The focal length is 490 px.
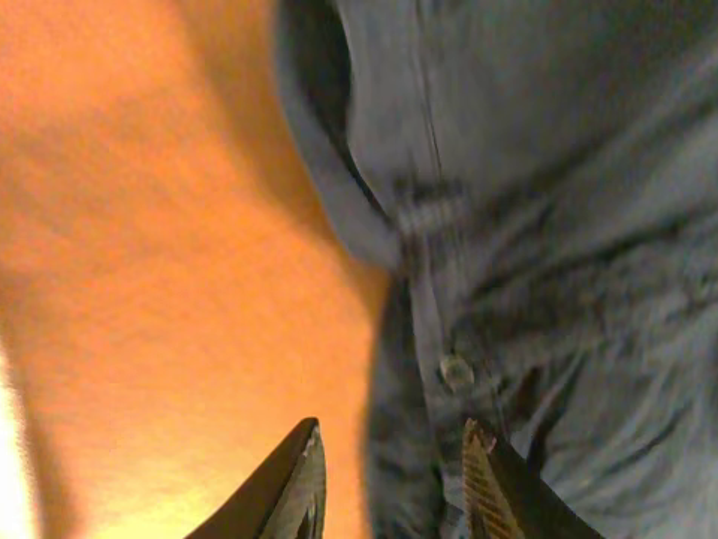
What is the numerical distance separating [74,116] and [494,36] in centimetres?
22.2

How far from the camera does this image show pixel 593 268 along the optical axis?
297 millimetres

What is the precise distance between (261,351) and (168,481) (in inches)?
3.40

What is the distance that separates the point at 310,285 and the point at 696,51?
0.280 meters

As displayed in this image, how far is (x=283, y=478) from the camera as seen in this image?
2.73 inches

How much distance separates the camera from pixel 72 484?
0.262m

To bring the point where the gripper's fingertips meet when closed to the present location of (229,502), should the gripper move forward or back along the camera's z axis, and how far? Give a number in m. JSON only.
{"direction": "back", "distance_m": 0.030}

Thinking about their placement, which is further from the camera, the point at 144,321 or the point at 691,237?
the point at 691,237

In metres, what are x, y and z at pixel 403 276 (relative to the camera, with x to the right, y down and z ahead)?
(0.026, 0.004, 0.277)

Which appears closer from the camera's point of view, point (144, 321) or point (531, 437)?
point (144, 321)

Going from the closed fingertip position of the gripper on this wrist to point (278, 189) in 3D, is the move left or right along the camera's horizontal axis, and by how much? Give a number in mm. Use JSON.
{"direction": "left", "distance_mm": 49}

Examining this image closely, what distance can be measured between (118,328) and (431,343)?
0.168m

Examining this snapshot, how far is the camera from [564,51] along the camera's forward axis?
275 millimetres

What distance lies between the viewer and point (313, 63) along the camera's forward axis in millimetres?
249

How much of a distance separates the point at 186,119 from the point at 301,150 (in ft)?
0.191

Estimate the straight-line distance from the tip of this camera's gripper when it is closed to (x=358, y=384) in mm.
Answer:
190

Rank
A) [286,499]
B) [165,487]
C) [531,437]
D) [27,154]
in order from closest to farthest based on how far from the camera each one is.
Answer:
[286,499]
[27,154]
[165,487]
[531,437]

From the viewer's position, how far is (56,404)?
25.6 cm

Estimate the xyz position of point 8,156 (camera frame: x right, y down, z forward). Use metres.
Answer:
(-0.163, -0.053, 0.239)

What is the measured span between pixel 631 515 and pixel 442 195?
268 millimetres

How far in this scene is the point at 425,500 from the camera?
0.298m

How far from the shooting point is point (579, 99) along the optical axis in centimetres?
28.0

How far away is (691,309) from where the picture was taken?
0.315 m

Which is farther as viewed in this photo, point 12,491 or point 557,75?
point 557,75

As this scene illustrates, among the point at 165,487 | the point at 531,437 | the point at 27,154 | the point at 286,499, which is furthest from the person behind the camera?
the point at 531,437

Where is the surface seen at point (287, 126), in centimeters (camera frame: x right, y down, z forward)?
(-3.6, -7.4, 25.5)

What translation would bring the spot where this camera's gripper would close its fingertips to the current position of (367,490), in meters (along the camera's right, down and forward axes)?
(-0.002, 0.099, 0.196)
